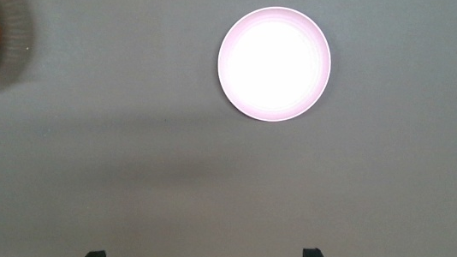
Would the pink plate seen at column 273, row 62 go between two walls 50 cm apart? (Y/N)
Y.
